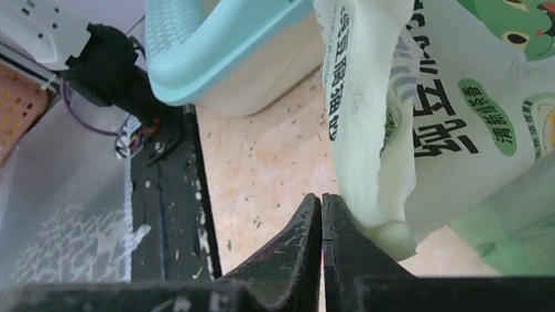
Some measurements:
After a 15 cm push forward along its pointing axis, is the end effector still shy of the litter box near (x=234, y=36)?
yes

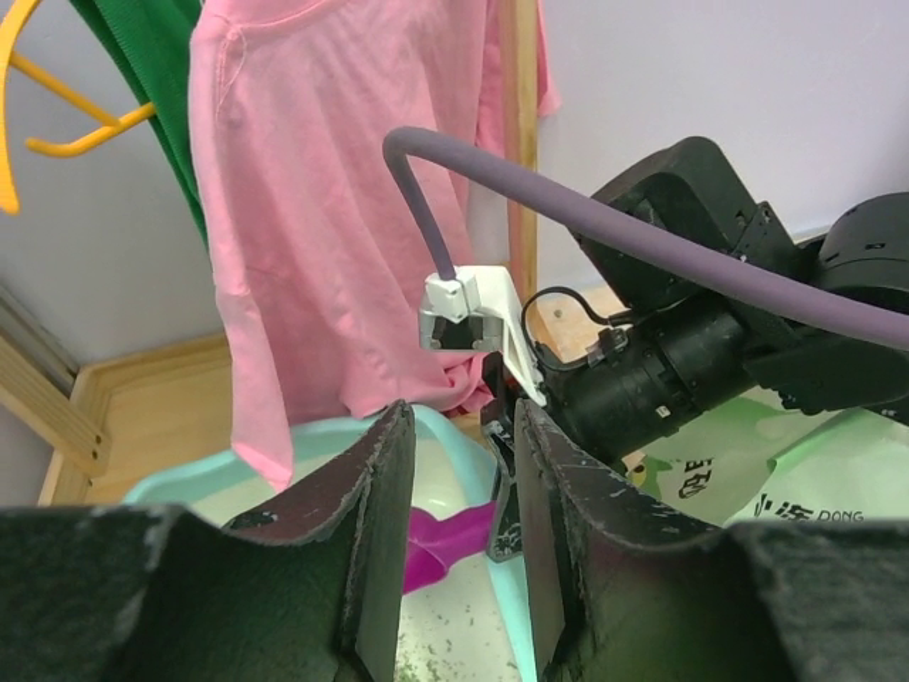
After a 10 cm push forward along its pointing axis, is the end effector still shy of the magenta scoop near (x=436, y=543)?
no

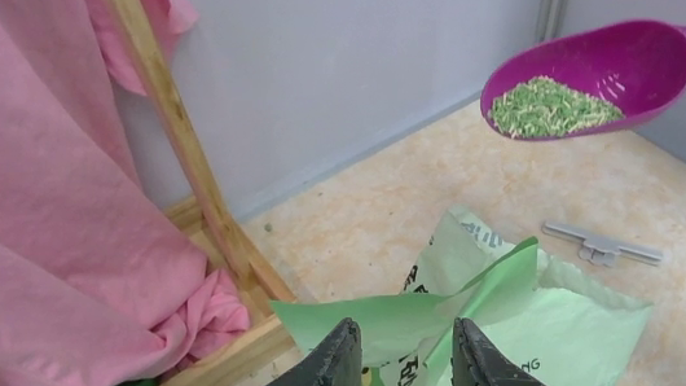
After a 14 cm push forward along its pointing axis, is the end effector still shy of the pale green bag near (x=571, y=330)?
no

